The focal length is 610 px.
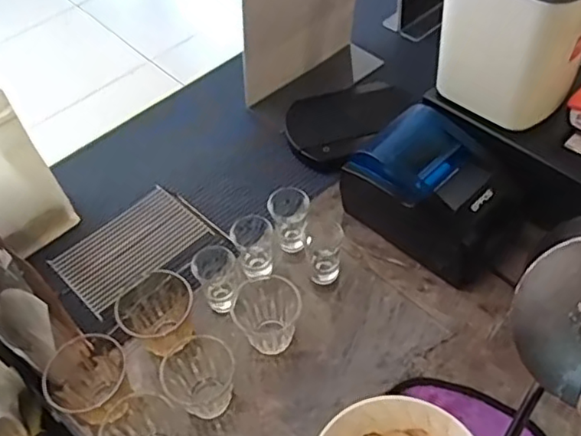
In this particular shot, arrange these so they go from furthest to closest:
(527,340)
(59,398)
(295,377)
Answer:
(295,377), (59,398), (527,340)

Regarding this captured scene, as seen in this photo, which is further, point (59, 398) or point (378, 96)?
point (378, 96)

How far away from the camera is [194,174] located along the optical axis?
81.8 cm

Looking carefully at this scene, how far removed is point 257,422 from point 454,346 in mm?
212

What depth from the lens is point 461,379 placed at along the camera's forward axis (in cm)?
59.6

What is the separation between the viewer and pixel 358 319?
2.117 ft

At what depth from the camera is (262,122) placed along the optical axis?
2.816 feet

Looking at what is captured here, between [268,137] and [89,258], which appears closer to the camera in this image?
[89,258]

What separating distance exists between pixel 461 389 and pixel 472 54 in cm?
33.6

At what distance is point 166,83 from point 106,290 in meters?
1.72

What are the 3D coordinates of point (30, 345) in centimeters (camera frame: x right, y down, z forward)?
(-28.3, 13.8, 66.2)

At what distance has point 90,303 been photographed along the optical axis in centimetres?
62.3

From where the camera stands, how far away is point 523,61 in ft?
1.98

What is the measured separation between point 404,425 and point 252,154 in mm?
501

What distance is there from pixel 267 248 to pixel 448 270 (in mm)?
199

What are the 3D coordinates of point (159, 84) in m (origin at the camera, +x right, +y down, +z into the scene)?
(-0.473, -0.481, 2.198)

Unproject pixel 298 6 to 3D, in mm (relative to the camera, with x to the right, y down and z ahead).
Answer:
(10, -275, 791)

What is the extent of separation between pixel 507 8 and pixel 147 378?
19.80 inches

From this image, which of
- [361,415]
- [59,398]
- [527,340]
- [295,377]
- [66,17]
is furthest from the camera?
[66,17]

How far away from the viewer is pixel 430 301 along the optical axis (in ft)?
2.15

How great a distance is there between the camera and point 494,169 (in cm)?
66.1

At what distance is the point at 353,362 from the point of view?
61.8 centimetres

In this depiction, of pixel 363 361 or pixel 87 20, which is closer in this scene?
pixel 363 361
